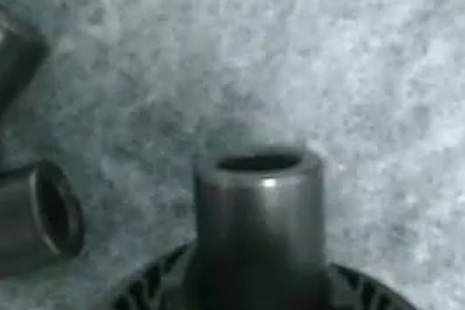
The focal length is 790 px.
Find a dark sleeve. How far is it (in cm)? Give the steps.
Pixel: (257, 223)
Endpoints: (184, 281), (331, 281)
Size in the image = 331 − 184 = 147 px
True size ≈ 2.1 cm
Distance from the camera = focal length × true size / size in the image = 790 × 2.1 / 147 = 11.3 cm
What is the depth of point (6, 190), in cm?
13.0
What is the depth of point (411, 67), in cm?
13.7
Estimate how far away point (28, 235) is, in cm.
12.9
